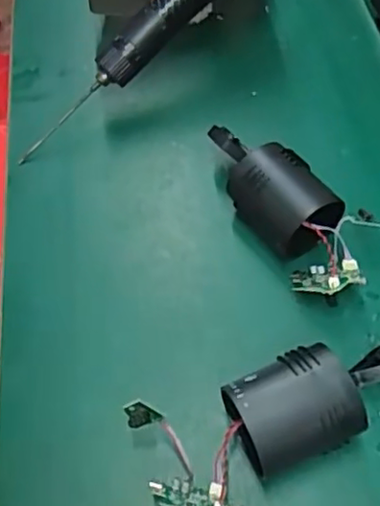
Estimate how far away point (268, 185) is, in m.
0.430
